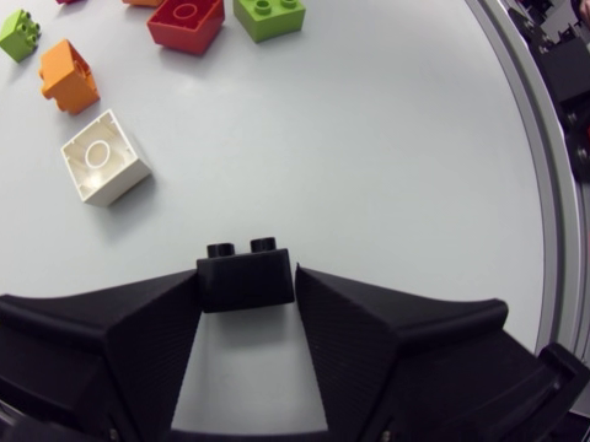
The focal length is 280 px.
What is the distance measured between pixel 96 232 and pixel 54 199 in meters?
0.04

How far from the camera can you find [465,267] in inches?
5.53

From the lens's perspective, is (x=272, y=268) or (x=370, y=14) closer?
(x=272, y=268)

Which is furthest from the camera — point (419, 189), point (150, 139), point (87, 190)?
point (419, 189)

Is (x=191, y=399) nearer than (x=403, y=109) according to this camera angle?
Yes

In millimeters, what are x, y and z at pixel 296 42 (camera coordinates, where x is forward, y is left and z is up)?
(138, -5, 103)

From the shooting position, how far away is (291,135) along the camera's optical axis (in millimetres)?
131

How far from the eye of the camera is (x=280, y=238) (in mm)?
125

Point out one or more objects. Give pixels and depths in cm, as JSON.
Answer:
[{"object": "small black brick", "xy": [245, 273], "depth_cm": 10.0}]

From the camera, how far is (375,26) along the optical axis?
0.493 feet

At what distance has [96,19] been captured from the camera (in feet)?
0.39

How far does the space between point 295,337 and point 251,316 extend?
0.02 meters

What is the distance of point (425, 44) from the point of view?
15.6cm

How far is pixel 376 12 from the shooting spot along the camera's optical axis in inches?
6.01

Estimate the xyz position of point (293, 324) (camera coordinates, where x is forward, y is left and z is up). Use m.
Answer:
(0.122, 0.000, -0.048)

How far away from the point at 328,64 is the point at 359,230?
93 millimetres

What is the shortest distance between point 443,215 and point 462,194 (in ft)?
0.07

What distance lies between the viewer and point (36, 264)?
10.1 centimetres
